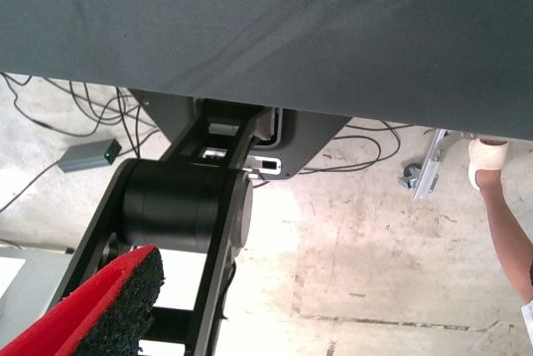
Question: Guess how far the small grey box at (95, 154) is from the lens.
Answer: 146.6 cm

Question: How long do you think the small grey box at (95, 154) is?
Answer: 23.1 cm

